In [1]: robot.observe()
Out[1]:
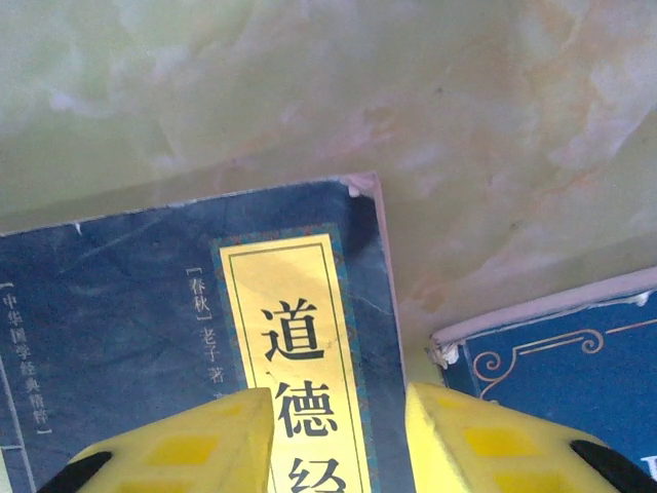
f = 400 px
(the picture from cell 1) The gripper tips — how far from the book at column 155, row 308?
About 0.058 metres from the book at column 155, row 308.
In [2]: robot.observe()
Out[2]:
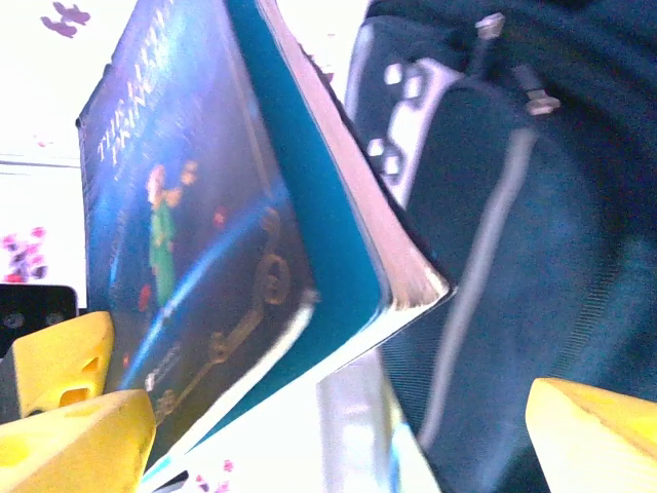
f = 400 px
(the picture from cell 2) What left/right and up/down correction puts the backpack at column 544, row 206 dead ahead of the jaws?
0.080 metres right and 0.023 metres up.
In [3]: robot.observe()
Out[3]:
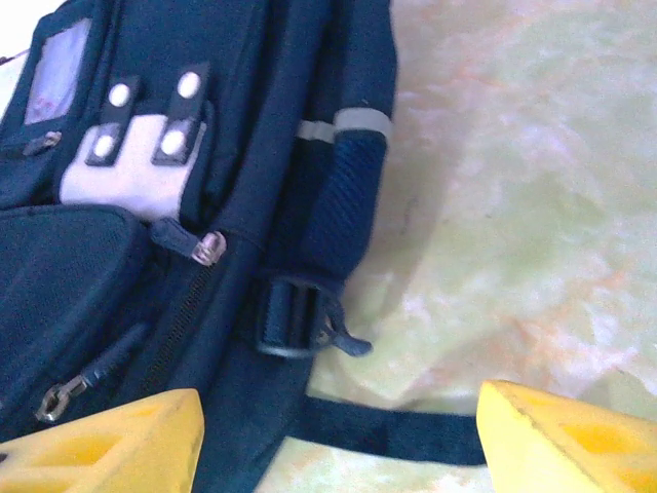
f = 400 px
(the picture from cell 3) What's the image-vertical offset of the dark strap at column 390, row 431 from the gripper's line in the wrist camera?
You need 0.110 metres down.
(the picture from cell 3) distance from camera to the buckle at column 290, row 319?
It's roughly 0.174 metres from the lens.
